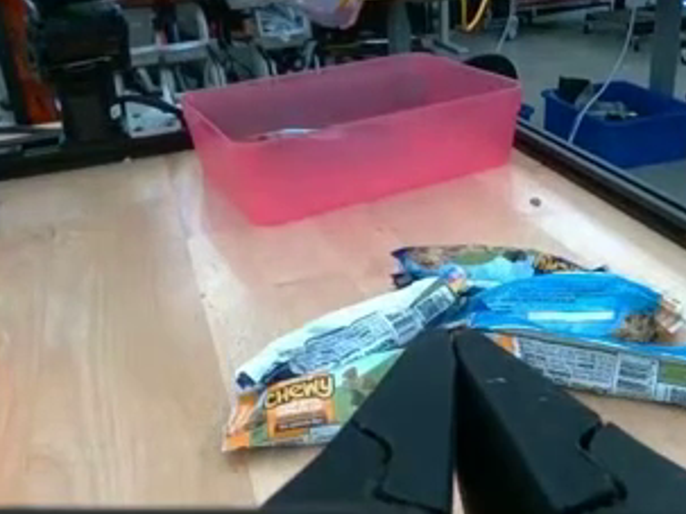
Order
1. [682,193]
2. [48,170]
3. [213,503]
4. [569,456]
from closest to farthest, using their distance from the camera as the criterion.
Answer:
[569,456]
[213,503]
[48,170]
[682,193]

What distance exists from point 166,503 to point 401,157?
35.5cm

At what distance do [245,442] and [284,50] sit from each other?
2.407 m

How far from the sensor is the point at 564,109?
3.116 metres

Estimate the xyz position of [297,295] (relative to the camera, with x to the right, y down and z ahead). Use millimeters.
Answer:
(-28, 24, 473)

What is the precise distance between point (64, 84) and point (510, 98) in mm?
414

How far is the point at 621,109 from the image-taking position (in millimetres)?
3069

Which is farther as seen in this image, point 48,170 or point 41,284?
point 48,170

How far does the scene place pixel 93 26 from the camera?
67.1 cm

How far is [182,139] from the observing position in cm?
76.9

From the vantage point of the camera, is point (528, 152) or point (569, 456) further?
point (528, 152)

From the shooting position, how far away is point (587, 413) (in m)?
0.076

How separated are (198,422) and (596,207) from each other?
0.343m

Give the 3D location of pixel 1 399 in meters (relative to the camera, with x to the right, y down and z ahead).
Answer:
(-0.181, 0.075, 0.399)

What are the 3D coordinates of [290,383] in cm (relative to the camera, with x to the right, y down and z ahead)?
(-2.4, 6.0, 34.9)

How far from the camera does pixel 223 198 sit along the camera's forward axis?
640 mm

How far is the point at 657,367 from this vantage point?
1.109 feet

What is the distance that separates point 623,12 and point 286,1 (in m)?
5.151

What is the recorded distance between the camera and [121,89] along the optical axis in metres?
0.751

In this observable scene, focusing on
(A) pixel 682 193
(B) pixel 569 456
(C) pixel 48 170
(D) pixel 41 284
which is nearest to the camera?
(B) pixel 569 456

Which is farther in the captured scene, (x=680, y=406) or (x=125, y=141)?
(x=125, y=141)

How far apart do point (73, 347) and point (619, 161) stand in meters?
2.756

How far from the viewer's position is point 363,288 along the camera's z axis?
0.470 metres
